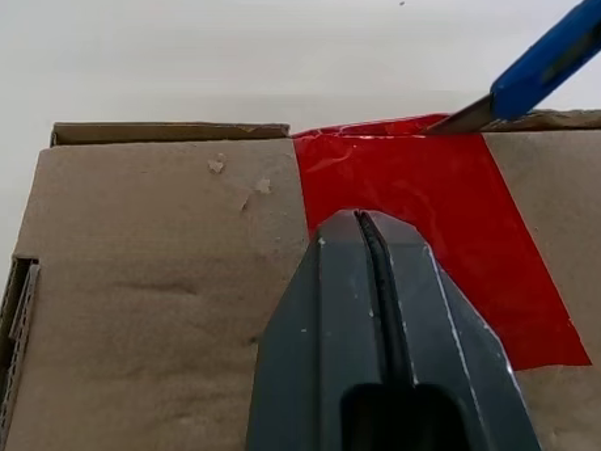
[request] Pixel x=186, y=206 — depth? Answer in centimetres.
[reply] 10.9 cm
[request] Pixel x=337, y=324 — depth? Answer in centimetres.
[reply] 6.3 cm
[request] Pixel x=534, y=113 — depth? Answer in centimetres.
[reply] 13.6 cm
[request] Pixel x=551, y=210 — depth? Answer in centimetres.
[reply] 11.8 cm
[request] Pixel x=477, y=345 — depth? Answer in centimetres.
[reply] 6.2 cm
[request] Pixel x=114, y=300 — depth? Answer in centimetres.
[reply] 9.6 cm
